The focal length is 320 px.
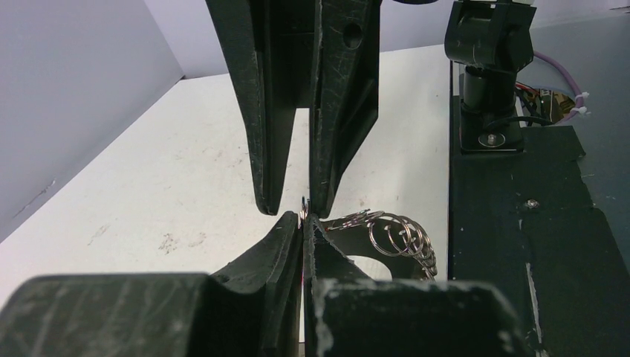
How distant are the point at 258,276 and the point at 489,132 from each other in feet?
1.37

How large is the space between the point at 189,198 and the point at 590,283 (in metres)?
0.48

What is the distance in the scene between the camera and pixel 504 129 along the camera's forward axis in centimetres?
40.7

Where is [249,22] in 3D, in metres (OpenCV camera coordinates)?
(-0.027, -0.067, 0.133)

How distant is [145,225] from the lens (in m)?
0.47

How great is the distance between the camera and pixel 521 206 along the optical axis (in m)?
0.33

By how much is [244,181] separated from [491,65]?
13.97 inches

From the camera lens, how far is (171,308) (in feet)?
0.10

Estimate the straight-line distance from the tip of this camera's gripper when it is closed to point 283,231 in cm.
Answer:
3.5

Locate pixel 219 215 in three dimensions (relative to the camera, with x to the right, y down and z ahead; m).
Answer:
(-0.130, 0.045, 0.446)

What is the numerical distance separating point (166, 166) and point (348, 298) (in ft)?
2.00

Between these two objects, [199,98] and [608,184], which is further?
[199,98]

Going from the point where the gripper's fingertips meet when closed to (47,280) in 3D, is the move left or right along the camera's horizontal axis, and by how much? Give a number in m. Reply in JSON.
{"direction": "left", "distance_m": 0.023}

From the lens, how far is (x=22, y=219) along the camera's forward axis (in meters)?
0.59

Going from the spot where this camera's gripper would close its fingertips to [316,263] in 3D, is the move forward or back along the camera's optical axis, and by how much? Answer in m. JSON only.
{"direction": "back", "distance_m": 0.063}

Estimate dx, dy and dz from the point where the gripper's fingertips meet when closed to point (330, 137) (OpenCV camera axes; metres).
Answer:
(0.012, -0.037, -0.010)

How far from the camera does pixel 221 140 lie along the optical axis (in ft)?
1.95

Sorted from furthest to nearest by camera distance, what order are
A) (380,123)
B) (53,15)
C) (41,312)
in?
(53,15)
(380,123)
(41,312)

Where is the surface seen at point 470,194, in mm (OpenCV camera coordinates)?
(176, 13, 358)

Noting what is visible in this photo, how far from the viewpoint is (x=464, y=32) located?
364mm

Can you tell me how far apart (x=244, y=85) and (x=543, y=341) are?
28.1 cm

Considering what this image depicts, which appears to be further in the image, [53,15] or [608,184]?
[53,15]

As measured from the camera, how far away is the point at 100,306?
0.104ft

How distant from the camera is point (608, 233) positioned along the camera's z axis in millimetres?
286

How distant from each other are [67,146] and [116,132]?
0.365 ft

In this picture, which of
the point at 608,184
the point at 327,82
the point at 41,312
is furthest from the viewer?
the point at 608,184

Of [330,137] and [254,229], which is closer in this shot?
[330,137]
